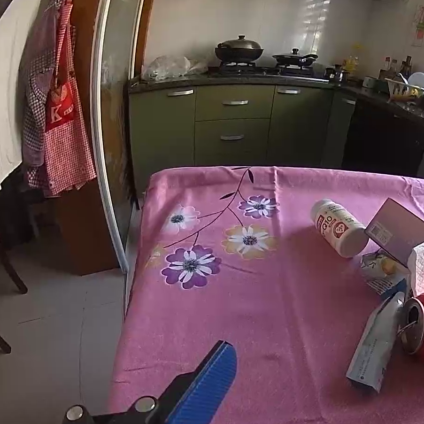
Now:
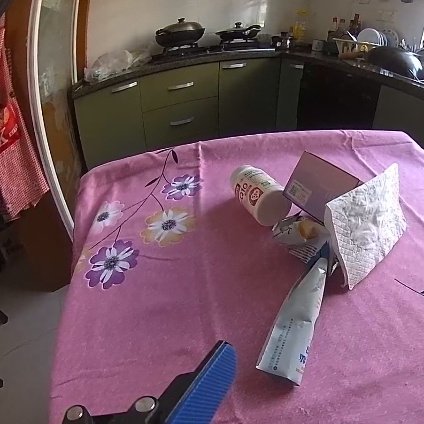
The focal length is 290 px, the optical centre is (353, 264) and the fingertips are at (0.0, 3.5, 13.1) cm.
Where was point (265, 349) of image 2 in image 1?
[353, 362]
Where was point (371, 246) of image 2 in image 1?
out of view
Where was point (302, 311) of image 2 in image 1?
[384, 333]
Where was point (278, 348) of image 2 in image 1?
[365, 362]
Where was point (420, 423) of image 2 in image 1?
out of view
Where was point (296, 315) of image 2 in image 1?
[379, 336]
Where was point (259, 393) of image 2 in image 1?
[342, 398]
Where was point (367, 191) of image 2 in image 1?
out of view
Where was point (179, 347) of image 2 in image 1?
[268, 352]
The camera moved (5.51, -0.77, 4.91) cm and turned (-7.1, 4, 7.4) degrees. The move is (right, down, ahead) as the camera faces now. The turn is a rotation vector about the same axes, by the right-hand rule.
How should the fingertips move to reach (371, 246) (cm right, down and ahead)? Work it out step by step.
In image 1: out of view, so can't triangulate
Estimated depth: about 27.8 cm
Right of the camera = (x - centre x) * depth / focal length = (371 - 353) * 27.8 / 290 = 1.7 cm
Down from the camera = (y - centre y) * depth / focal length = (246 - 264) * 27.8 / 290 = -1.7 cm
Offset = (right, down, depth) - fingertips = (1.7, -1.7, 27.8) - (0.0, 3.5, 13.1) = (1.7, -5.2, 14.7) cm
Between the fingers? no
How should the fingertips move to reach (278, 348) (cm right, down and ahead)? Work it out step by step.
In image 1: (365, 362)
Lens distortion: too large to triangulate
Estimated depth: about 19.5 cm
Right of the camera: about -5.3 cm
Down from the camera: about 6.0 cm
Offset = (right, down, depth) - fingertips = (-5.3, 6.0, 19.5) - (0.0, 3.5, 13.1) = (-5.3, 2.5, 6.4) cm
Between the fingers? no
